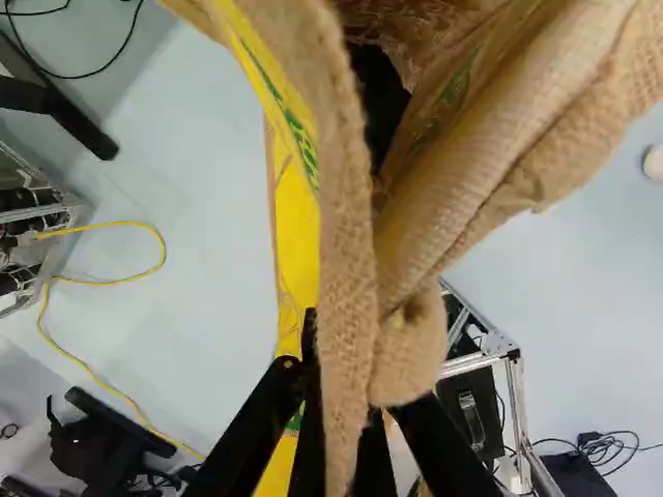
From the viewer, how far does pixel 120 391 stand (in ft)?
3.779

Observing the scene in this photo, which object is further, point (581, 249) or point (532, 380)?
point (532, 380)

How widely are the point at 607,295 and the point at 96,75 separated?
2076mm

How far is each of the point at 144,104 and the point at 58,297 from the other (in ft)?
2.851

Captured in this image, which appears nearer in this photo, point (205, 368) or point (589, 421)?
point (205, 368)

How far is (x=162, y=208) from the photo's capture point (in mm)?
886

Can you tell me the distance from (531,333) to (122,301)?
5.773 ft

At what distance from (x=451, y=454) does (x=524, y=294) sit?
1200mm

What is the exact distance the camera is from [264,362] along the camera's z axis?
44.04 inches

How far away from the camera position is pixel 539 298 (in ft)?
3.404

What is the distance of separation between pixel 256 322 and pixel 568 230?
1303 mm

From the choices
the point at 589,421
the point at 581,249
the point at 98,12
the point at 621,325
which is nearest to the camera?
the point at 98,12

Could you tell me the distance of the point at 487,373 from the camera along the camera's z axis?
504 millimetres

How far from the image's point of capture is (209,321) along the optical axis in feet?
3.426

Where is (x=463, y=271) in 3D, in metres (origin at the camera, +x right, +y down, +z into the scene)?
(0.499, 0.051, 1.004)

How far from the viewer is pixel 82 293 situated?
98.3 centimetres

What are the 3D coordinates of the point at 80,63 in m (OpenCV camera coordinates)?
(-0.817, -0.614, 0.726)

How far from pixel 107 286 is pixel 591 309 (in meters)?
2.041

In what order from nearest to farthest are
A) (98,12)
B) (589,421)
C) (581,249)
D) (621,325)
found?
(98,12)
(581,249)
(621,325)
(589,421)

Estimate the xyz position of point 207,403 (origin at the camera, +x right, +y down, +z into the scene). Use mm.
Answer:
(-645, 698, 1187)

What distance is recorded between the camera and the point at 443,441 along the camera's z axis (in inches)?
3.49

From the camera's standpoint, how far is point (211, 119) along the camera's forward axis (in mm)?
799
